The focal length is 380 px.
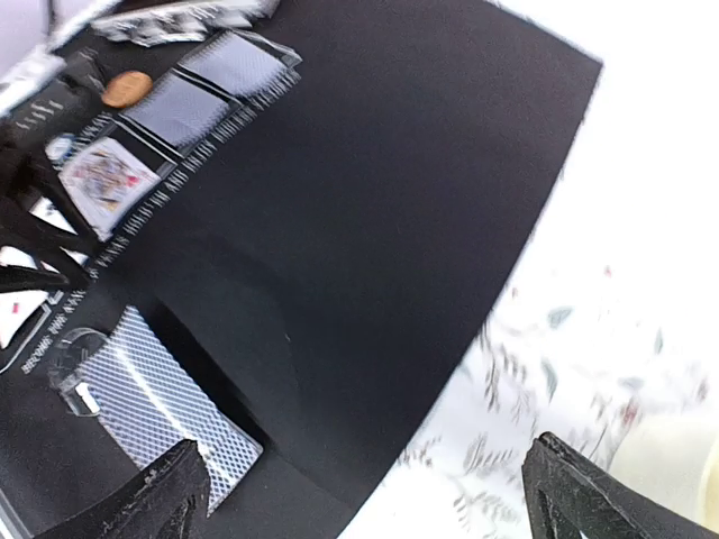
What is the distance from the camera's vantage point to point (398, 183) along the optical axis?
0.266 m

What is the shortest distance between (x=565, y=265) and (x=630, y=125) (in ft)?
0.689

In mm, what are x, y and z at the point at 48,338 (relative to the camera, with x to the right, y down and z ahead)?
(-229, 52, 212)

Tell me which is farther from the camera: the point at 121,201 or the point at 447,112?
the point at 447,112

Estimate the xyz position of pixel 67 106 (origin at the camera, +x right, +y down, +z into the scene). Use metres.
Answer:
(-0.125, -0.069, 0.120)

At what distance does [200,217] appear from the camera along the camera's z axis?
0.824ft

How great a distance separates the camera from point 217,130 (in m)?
0.281

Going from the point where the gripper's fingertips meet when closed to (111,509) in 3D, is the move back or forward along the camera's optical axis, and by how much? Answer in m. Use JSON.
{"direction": "back", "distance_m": 0.039}

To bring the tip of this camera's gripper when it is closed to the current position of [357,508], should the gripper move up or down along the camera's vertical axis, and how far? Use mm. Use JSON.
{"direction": "down", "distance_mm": 83}

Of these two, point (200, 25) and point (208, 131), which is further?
point (200, 25)

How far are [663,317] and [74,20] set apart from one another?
0.788 m

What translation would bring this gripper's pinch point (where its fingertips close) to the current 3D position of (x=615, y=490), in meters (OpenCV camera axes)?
(0.051, -0.006, -0.036)

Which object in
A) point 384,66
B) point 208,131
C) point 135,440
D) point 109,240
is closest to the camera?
point 135,440

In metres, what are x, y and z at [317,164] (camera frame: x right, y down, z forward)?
(-0.032, -0.075, 0.270)

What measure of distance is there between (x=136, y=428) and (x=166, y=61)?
339 mm

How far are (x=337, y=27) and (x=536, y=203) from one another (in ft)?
0.857

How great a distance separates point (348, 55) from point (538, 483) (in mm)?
352

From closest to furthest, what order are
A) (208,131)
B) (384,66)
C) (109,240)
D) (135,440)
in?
(135,440) < (109,240) < (208,131) < (384,66)

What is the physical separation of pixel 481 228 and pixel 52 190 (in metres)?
0.281

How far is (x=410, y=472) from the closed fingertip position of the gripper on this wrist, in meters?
0.127

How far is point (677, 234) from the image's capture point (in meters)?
0.268

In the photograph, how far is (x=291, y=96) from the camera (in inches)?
11.70

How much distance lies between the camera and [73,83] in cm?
11.7

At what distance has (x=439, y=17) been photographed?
35.4 cm

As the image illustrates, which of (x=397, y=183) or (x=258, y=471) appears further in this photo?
(x=397, y=183)

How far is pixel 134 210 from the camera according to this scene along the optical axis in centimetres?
25.2

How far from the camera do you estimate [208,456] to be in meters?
0.183
